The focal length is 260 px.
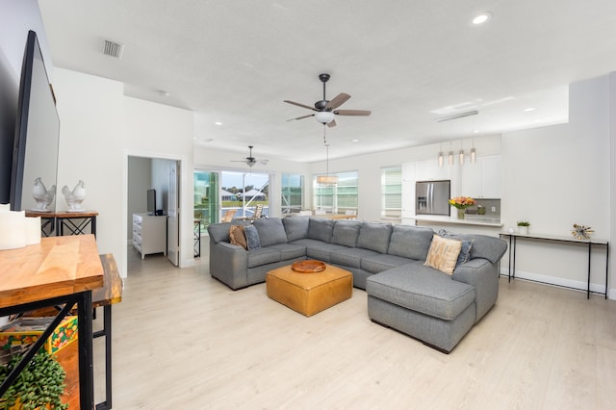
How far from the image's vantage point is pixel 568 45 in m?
2.64

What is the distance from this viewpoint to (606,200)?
3.59m

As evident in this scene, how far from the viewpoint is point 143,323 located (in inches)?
108

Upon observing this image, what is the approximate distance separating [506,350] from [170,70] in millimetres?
4586

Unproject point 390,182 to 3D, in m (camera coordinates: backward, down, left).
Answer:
(-7.96, -0.68, -2.47)

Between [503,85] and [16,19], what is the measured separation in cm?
480

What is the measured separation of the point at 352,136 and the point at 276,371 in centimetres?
539

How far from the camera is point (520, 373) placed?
2002 mm

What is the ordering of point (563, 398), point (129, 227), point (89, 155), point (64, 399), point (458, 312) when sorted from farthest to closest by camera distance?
1. point (129, 227)
2. point (89, 155)
3. point (458, 312)
4. point (563, 398)
5. point (64, 399)

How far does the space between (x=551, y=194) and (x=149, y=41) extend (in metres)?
5.67

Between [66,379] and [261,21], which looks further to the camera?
[261,21]

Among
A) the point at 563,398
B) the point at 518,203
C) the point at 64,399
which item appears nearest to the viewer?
the point at 64,399

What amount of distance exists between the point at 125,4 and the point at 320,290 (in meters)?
3.19

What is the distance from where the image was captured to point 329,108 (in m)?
3.23

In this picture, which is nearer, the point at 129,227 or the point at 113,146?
the point at 113,146

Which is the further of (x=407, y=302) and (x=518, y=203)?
(x=518, y=203)

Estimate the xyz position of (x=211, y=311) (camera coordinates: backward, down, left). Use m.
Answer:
(-3.05, 1.23, 1.12)

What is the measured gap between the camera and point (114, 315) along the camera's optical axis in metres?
2.92

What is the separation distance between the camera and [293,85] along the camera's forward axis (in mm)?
3600

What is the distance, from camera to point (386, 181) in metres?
8.06

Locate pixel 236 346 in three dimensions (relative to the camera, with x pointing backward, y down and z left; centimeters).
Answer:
(-235, 126, 64)

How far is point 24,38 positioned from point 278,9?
1.73 metres

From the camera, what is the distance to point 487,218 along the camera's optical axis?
19.0ft
